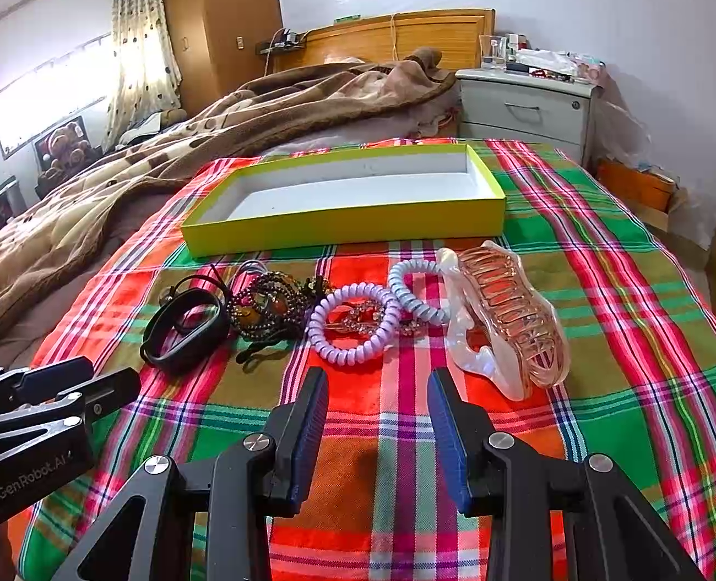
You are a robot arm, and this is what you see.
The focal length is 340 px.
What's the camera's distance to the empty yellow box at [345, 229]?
260 mm

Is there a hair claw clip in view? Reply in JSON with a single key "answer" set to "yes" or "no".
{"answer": "yes"}

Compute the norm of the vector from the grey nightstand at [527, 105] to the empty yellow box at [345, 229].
818 mm

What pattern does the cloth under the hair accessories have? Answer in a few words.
Colourful plaid checks

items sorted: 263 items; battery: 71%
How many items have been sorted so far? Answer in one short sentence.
So far, 263 items have been sorted.

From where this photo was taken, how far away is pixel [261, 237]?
271 mm

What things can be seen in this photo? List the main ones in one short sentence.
There is an open box, two coiled hair ties, a claw clip, a black wristband, some tangled jewellery, a bed with a blanket, a nightstand and black gripper jaws.

